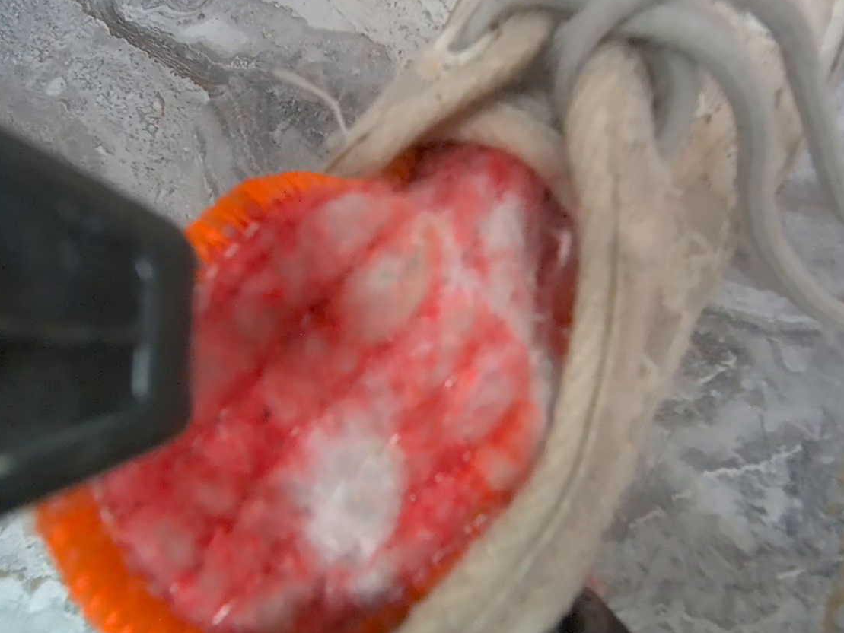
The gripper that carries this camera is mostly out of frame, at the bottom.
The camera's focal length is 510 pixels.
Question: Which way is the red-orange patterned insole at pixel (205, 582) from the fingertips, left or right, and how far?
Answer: 1.9 cm to the left

